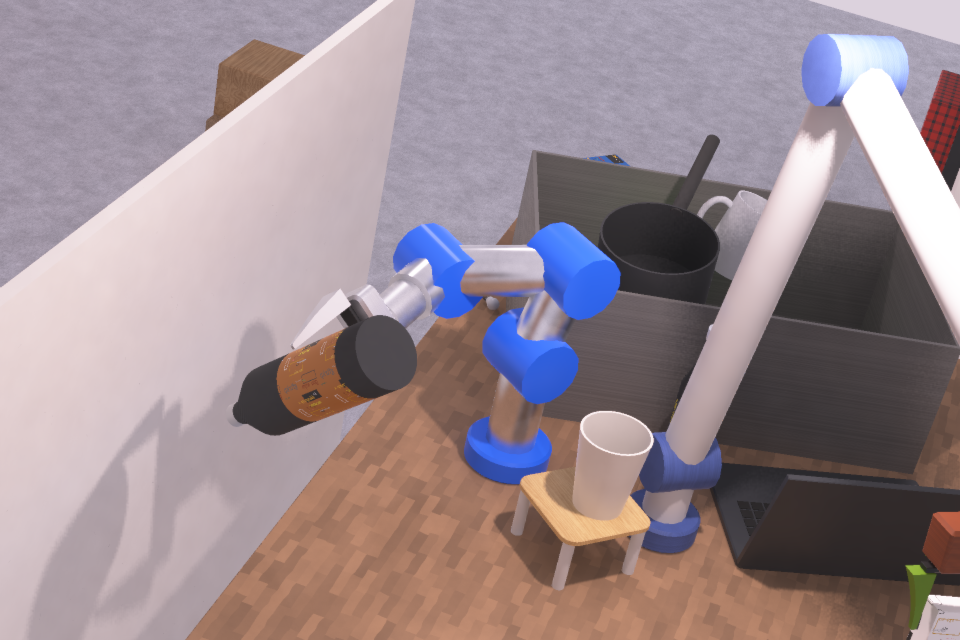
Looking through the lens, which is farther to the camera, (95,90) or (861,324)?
(95,90)

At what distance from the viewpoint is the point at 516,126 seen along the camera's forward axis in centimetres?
536.5

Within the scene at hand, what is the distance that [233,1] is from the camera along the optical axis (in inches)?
228.37

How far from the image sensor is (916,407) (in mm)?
2415

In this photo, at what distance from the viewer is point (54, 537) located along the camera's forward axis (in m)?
2.135

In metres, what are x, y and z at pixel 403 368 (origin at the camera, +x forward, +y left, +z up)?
(1.937, 0.087, -0.055)

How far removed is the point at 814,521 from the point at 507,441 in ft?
1.361

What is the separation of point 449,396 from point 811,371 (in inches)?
20.08

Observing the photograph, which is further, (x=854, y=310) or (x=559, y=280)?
(x=854, y=310)

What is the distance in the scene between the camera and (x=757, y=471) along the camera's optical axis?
7.841ft

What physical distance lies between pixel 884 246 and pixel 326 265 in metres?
0.912

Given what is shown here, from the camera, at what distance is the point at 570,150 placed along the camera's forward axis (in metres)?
5.288

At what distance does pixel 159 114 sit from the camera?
498.7cm

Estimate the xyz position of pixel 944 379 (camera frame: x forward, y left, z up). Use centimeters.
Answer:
(239.0, -65.1, -8.3)

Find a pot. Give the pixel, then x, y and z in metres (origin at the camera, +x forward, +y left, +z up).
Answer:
(665, 242), at (2.495, -0.271, 0.113)

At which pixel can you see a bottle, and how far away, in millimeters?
(326, 377), 1941 millimeters

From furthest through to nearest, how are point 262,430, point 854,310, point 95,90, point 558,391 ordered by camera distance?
point 95,90 > point 854,310 > point 558,391 > point 262,430

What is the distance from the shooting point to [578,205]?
269.6 centimetres

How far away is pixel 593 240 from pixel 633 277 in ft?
1.280
